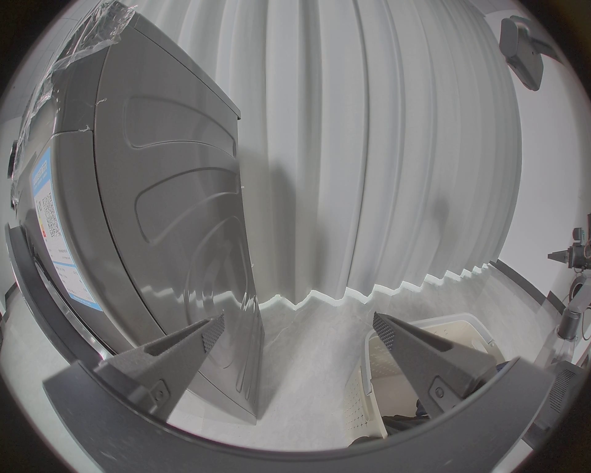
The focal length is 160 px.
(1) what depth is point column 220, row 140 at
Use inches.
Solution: Approx. 9.9 in
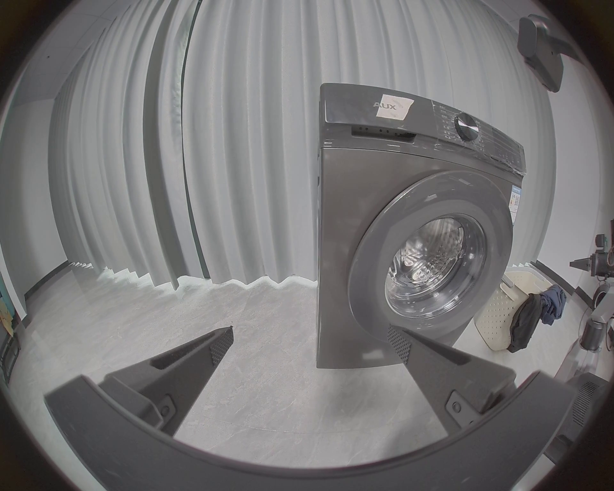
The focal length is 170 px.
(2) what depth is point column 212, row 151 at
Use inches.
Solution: Approx. 28.7 in
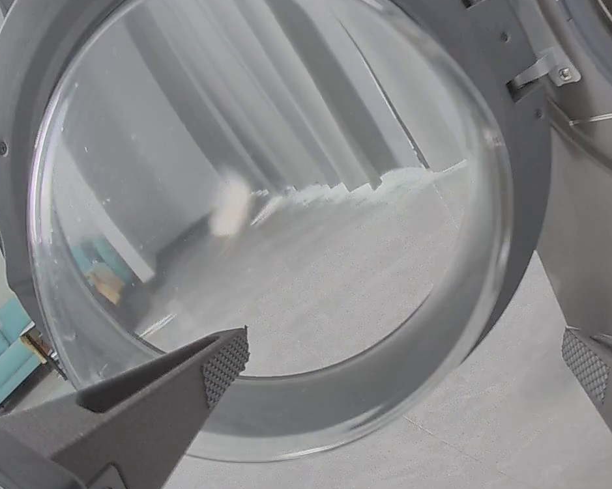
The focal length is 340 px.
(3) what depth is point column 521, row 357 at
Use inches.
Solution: Approx. 18.8 in
